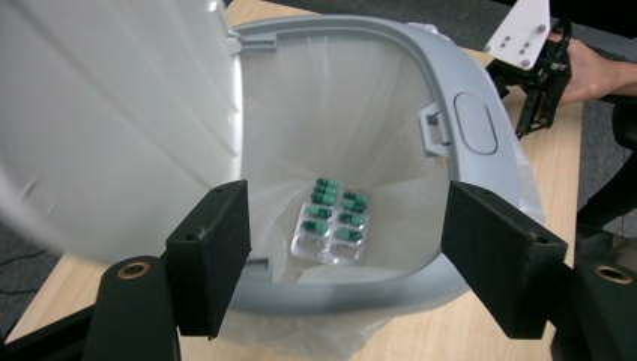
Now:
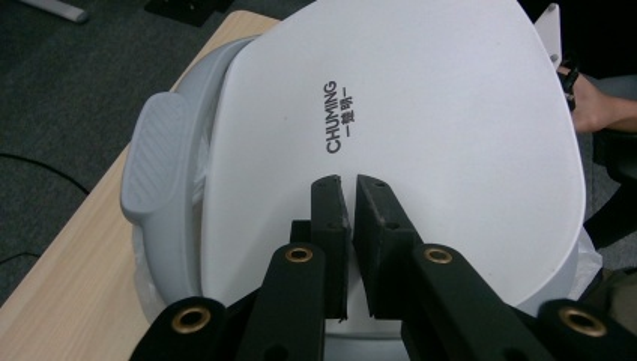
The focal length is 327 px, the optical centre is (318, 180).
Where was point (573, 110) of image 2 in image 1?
[568, 80]
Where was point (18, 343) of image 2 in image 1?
[62, 311]
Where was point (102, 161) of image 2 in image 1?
hidden
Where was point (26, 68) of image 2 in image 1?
hidden
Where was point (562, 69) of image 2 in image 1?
[553, 36]
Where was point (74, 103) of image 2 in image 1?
hidden
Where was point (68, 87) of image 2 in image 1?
hidden
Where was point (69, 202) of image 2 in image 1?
hidden
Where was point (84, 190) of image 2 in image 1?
hidden
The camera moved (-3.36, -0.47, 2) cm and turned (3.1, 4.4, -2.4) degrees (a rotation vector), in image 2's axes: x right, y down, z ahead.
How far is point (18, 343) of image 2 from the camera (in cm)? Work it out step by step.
In image 1: (62, 311)
Lens distortion: small
With the camera's turn undone = (62, 311) rotated by (-3.1, -4.4, 2.4) degrees = (6, 329)
Shift in y = 329 - 343 = -14 px
Pixels from centre = 329 - 180 = 149 px
Depth = (focal length * move down - pixels from centre * move ahead) / shift = (327 * (-0.47) - 149 * 2) / (-14) = (-153.69 - 298) / (-14) = -451.69 / (-14) = 32.3 cm
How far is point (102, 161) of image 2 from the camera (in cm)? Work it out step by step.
In image 1: hidden, so can't triangulate
Depth ~ 116.1 cm
